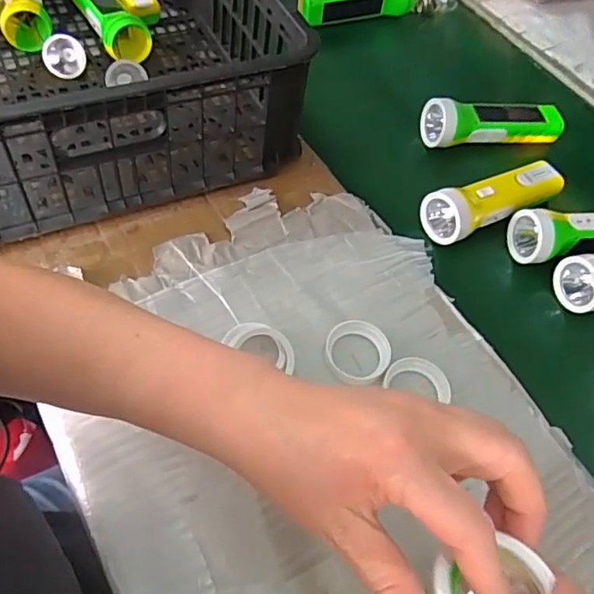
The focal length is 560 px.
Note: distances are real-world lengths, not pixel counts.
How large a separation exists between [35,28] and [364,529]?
595 mm

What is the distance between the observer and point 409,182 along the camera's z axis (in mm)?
648

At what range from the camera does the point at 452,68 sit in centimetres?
82.2

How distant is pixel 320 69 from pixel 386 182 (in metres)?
0.213

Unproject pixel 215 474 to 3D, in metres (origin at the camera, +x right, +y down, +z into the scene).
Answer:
(-0.058, 0.125, 0.398)

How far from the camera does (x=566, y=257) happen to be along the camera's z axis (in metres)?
0.506

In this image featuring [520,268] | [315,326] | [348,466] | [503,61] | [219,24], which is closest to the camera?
[348,466]

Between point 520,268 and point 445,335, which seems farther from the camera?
point 520,268

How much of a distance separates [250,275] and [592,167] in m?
0.546

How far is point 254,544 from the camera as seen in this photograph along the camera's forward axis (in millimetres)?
382

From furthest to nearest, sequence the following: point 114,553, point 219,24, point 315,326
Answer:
point 219,24
point 315,326
point 114,553

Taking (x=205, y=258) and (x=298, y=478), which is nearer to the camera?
(x=298, y=478)

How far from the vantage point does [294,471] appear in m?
0.242

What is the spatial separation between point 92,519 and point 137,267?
0.693 feet

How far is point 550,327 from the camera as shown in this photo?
1.790 feet

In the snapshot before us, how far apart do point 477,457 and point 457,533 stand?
0.032m

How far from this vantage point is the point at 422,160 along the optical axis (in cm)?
63.6

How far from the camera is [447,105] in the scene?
0.584 meters

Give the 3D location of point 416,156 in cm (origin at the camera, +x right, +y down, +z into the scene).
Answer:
(13.4, -15.9, 63.4)

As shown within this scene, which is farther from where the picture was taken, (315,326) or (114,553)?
(315,326)

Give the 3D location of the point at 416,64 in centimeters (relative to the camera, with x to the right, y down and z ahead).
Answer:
(17.4, -33.8, 81.3)

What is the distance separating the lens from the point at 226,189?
545 millimetres

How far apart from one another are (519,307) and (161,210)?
360 mm
